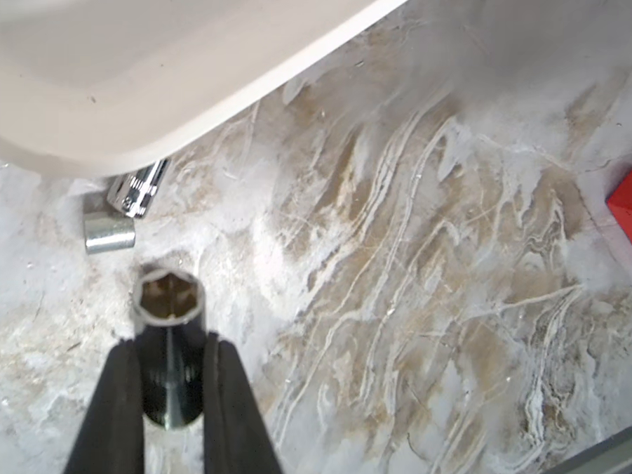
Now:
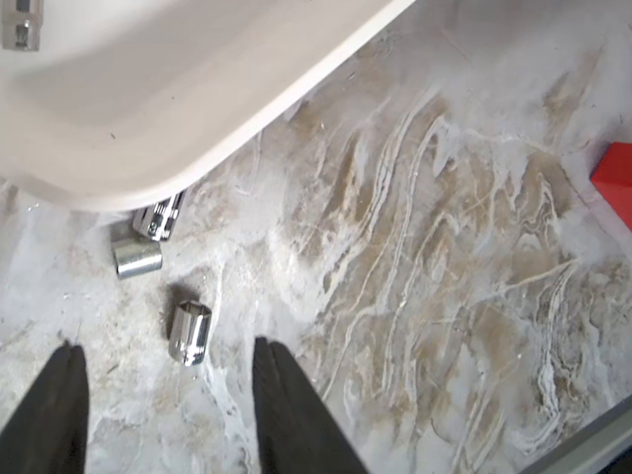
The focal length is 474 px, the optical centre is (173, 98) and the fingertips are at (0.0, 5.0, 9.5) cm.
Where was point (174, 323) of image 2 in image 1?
[143, 306]
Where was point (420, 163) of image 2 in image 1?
[425, 165]
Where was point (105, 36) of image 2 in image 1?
out of view
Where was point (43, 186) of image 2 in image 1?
out of view
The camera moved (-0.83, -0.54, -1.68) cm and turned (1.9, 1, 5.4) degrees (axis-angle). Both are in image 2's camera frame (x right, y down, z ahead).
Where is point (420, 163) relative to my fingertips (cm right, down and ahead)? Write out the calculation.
Match in image 1: (425, 165)
Lens distortion: small
With the camera's turn undone = (425, 165) rotated by (-1.9, -1, -5.4) degrees = (421, 157)
Disparity in y = 157 - 163 = -6 px, too small to triangulate
Depth ≈ 25.0 cm
Right of the camera ≈ 13.1 cm
Down from the camera ≈ 3.2 cm
Offset = (right, down, depth) - fingertips = (13.1, 3.2, 25.0) - (0.0, 5.0, 9.5) = (13.1, -1.8, 15.5) cm
Between the fingers? no
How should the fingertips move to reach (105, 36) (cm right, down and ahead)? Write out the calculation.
Match in image 1: out of view, so can't triangulate
Depth ≈ 20.2 cm
Right of the camera = (x - centre x) · depth / focal length = (105 - 173) · 20.2 / 474 = -2.9 cm
Down from the camera = (y - centre y) · depth / focal length = (36 - 98) · 20.2 / 474 = -2.6 cm
Offset = (right, down, depth) - fingertips = (-2.9, -2.6, 20.2) - (0.0, 5.0, 9.5) = (-2.9, -7.6, 10.7) cm
Between the fingers? no
